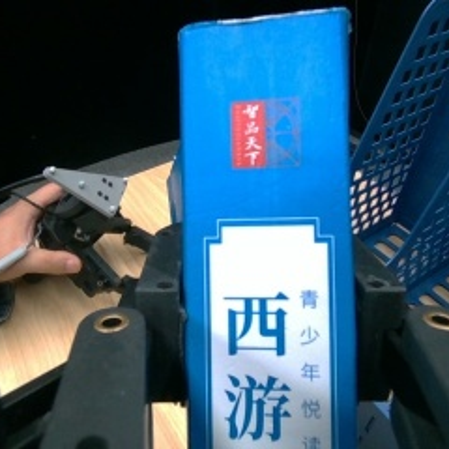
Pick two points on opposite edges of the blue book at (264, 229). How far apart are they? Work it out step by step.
Physical size ≈ 3.1 cm
Endpoints: (185, 231), (351, 227)
Apparent size = √((351 - 185)² + (231 - 227)²) = 166 px
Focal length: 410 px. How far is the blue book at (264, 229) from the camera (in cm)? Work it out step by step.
Depth = focal length × physical size / apparent size = 410 × 3.1 / 166 = 7.7 cm
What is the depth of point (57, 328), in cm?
41.6
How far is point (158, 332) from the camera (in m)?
0.08
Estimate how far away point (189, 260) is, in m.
0.08
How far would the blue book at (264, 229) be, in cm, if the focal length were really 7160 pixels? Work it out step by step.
Depth = focal length × physical size / apparent size = 7160 × 3.1 / 166 = 133.7 cm
